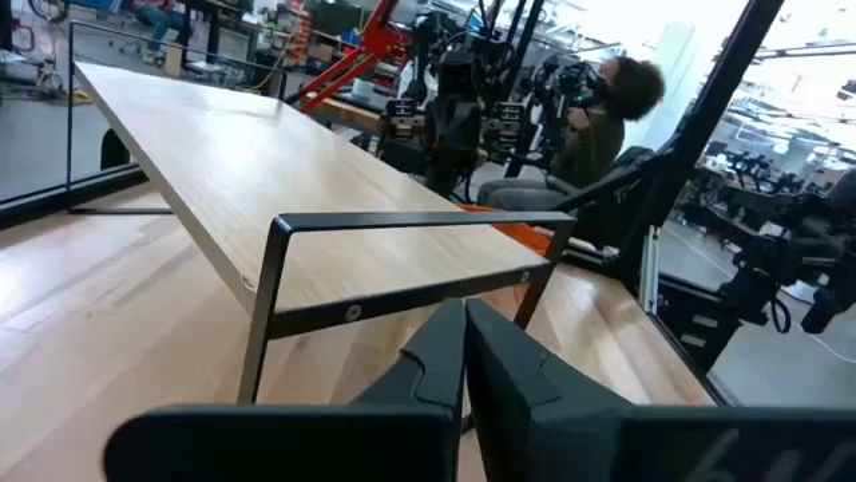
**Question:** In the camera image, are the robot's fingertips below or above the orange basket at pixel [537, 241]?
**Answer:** below

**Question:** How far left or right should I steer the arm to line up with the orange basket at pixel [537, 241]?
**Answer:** 6.0 cm right

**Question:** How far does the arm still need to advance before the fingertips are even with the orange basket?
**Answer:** 17.9 cm

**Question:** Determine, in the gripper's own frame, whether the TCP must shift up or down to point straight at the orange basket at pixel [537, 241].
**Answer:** down

